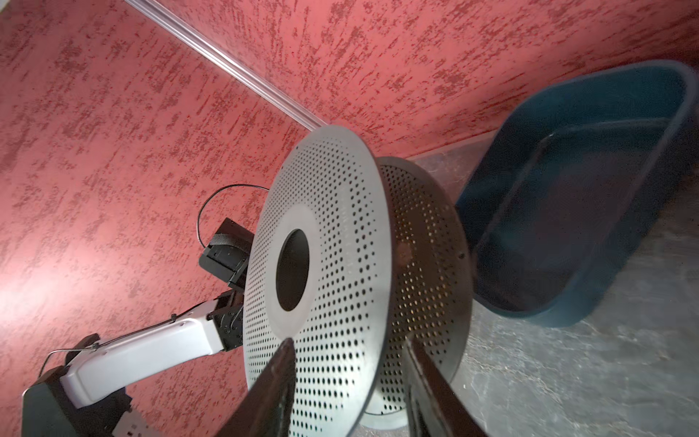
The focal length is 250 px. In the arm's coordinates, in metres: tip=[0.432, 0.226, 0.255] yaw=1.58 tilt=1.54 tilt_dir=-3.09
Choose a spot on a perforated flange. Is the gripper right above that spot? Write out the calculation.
Perforated flange: at (433, 292)
Where the gripper would land: (368, 364)
Offset right in the image ≈ 0.013 m
Offset up in the image ≈ 0.049 m
Image right, in the arm's axes = (cos(yaw), sin(yaw)) = (cos(1.58), sin(1.58)) = (-0.009, 1.000)
Image up, in the arm's axes = (-sin(yaw), cos(yaw)) = (-1.000, -0.009)
Move = offset right × image right + offset up × image up = 0.013 × (-0.009, 1.000) + 0.049 × (-1.000, -0.009) = (-0.049, 0.013) m
Goal = tip + move = (0.432, 0.226) + (-0.049, 0.013) = (0.383, 0.239) m
Distance to move = √((-0.049)² + 0.013²) = 0.051 m
Lined up (within 0.02 m)? 0.051 ≥ 0.02, so no
